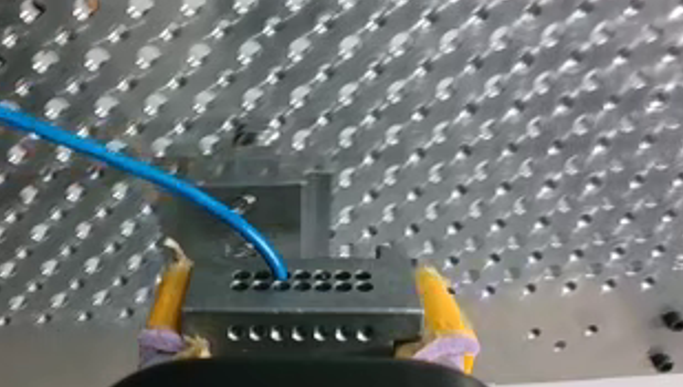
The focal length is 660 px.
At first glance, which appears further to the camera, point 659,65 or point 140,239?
point 140,239

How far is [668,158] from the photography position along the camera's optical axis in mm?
309

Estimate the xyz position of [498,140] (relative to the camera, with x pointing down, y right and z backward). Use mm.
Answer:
(-23, 68, -294)

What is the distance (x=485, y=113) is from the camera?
0.287m

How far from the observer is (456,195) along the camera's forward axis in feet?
1.011

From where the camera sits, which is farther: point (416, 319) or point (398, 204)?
point (398, 204)

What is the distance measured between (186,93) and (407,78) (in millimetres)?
91

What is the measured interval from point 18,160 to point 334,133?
0.136m

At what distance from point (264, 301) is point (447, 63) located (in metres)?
0.182

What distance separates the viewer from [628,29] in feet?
0.895

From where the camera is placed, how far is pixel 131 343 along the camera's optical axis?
33.6 cm

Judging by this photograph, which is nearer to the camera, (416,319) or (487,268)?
(416,319)

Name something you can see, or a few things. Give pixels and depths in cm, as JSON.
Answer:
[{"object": "table", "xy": [507, 71], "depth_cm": 27.7}, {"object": "connector", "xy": [299, 321], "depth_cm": 11.5}]

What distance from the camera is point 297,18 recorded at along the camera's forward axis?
10.11 inches

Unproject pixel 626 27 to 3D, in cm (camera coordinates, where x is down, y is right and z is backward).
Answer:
(-6.6, 11.2, -27.2)

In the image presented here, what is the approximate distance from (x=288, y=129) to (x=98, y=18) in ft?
0.285

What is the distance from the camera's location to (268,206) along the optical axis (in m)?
0.156

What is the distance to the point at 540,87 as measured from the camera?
283 millimetres
